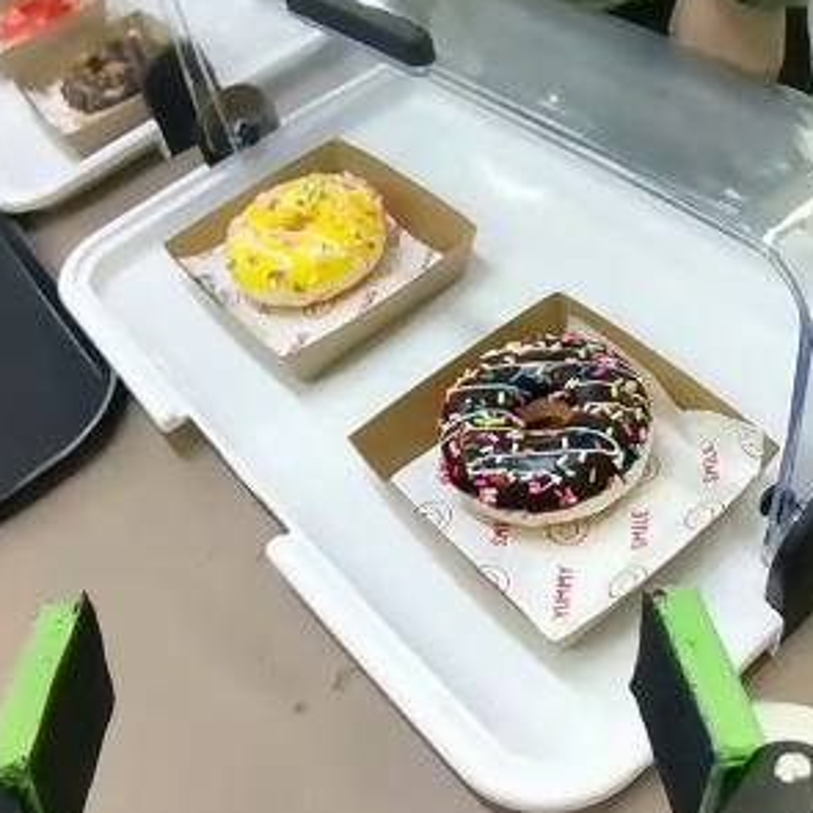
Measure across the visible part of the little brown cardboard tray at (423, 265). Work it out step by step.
Real span ≈ 12.8 cm
Opposite edges: (226, 318), (420, 187)
Apparent span = √((420 - 226)² + (318 - 187)²) = 234 px
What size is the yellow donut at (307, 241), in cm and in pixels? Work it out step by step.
Real span ≈ 8.6 cm
Opposite edges: (229, 266), (383, 215)
Apparent span = √((383 - 229)² + (266 - 215)²) = 162 px
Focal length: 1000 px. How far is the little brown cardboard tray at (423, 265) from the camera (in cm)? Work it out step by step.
Distance from the camera = focal length · real span / apparent span = 1000 · 12.8 / 234 = 54.7 cm
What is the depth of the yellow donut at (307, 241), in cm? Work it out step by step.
Distance from the camera = focal length · real span / apparent span = 1000 · 8.6 / 162 = 53.1 cm
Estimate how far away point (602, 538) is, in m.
0.41
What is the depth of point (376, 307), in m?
0.49
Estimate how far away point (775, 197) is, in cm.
28.6
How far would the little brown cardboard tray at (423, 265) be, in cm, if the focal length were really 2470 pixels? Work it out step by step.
Distance from the camera = focal length · real span / apparent span = 2470 · 12.8 / 234 = 135.1 cm
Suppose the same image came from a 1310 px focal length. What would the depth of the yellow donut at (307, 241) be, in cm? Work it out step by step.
Distance from the camera = focal length · real span / apparent span = 1310 · 8.6 / 162 = 69.5 cm
